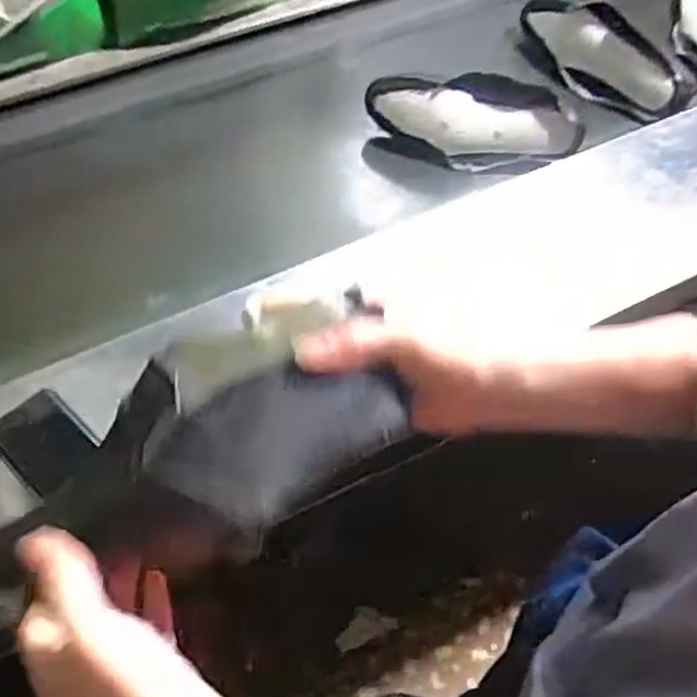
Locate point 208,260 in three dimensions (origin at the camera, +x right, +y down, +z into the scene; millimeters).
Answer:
(-192, -120, 1015)

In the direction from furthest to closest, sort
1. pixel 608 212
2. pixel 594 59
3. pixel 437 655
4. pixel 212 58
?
1. pixel 437 655
2. pixel 212 58
3. pixel 594 59
4. pixel 608 212

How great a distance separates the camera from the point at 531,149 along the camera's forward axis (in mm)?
962

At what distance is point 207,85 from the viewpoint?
3.536ft

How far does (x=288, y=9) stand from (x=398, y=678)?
1.176 metres

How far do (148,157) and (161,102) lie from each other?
0.330 ft

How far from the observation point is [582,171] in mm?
939

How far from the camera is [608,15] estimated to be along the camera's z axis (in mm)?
982

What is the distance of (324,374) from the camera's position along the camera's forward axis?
17.78 inches

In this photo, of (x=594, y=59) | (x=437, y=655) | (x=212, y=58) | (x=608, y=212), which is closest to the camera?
(x=608, y=212)

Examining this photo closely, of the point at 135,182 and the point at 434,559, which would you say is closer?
the point at 135,182

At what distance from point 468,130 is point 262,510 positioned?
684mm

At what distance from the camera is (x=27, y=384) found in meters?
0.781

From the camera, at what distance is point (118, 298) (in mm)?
1008

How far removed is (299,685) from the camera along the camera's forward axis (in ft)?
4.553

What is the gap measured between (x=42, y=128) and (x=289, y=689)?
3.485 ft

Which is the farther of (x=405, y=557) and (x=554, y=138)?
(x=405, y=557)

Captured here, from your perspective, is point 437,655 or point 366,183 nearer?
point 366,183

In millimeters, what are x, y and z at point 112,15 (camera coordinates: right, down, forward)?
(-340, -478, 1066)

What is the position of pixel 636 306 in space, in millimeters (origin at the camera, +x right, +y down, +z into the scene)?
(319, -46, 830)

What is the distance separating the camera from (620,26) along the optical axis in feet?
3.236

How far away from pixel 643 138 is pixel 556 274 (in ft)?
0.774

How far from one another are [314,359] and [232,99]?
2.397 feet
